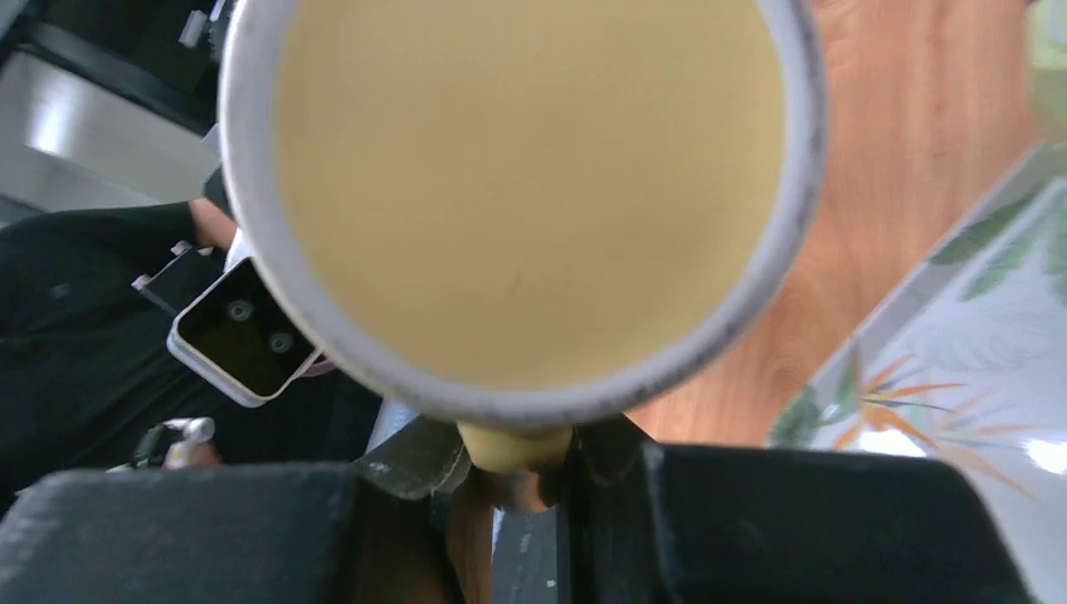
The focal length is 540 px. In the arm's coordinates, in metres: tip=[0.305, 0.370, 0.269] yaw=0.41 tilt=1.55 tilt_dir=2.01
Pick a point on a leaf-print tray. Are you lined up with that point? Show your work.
Leaf-print tray: pixel (943, 383)
Spot straight below the gripper: (886, 529)
Gap right in the image ≈ 0.054 m
Gap up in the image ≈ 0.062 m
Image right, in the arm's axes = (cos(yaw), sin(yaw)) = (cos(0.41), sin(0.41)) = (0.917, 0.399)
Image up, in the arm's axes = (-sin(yaw), cos(yaw)) = (-0.399, 0.917)
Move = gap right × image right + gap up × image up = 0.054 × (0.917, 0.399) + 0.062 × (-0.399, 0.917) = (0.025, 0.078) m
New position = tip + move = (0.305, 0.370) + (0.025, 0.078) = (0.330, 0.448) m
Distance to move = √(0.025² + 0.078²) = 0.082 m
Lined up (within 0.02 m)? 0.082 ≥ 0.02, so no
